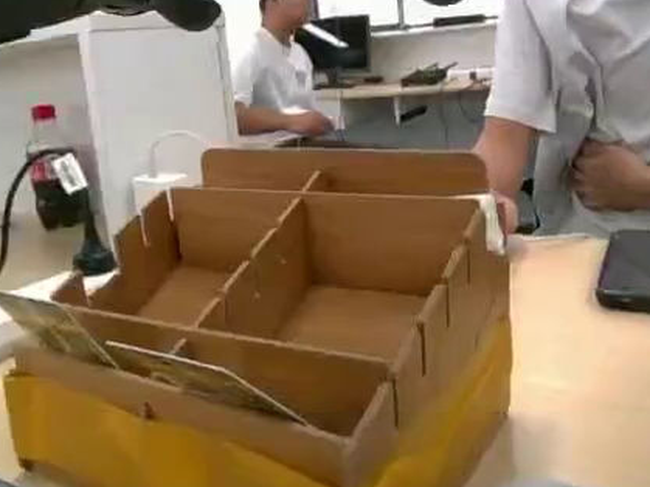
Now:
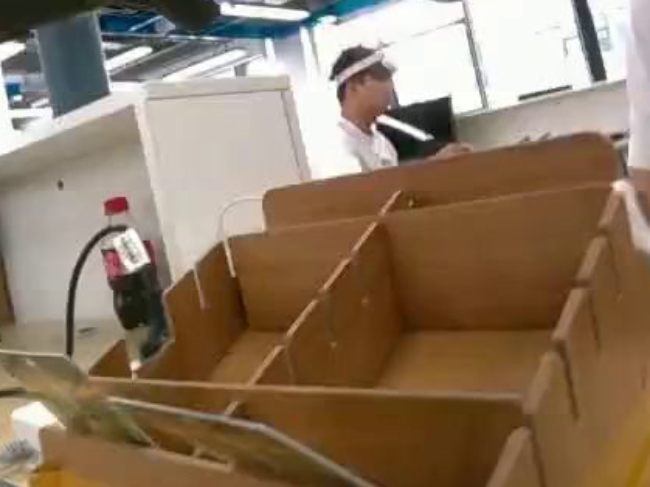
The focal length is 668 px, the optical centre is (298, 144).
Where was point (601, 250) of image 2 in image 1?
[461, 256]
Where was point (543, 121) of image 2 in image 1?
[453, 52]
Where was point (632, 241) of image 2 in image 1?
[485, 245]
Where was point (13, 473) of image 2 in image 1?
out of view
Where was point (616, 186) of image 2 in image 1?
[481, 200]
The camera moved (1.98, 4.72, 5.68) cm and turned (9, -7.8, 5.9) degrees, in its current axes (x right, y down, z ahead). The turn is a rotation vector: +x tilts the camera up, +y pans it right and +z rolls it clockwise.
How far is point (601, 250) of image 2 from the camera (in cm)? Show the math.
Same point in image 1: (461, 256)
Lens distortion: small
Corrected for the turn = (461, 256) rotated by (-9, 7.8, -5.9) degrees = (587, 352)
Disparity in y = 352 − 250 = 102 px
Pixels from centre = 352 − 144 = 208 px
Depth = (focal length × move down − pixels from centre × move ahead) ÷ disparity = (668 × 4.72 − 208 × 5.68) ÷ 102 = (3152.96 − 1181.44) ÷ 102 = 1971.52 ÷ 102 = 19.3 cm
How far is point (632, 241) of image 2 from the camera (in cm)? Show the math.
Same point in image 1: (485, 245)
Lens distortion: small
Corrected for the turn = (485, 245) rotated by (-9, 7.8, -5.9) degrees = (613, 337)
Disparity in y = 337 − 241 = 96 px
Pixels from centre = 337 − 144 = 193 px
Depth = (focal length × move down − pixels from centre × move ahead) ÷ disparity = (668 × 4.72 − 193 × 5.68) ÷ 96 = (3152.96 − 1096.24) ÷ 96 = 2056.72 ÷ 96 = 21.4 cm
